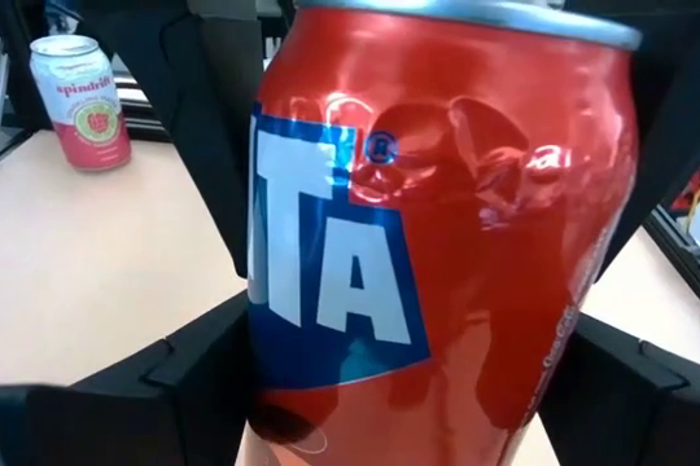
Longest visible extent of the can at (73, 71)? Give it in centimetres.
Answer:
13.0 centimetres.
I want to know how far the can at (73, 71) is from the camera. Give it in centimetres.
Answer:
38.6 centimetres.
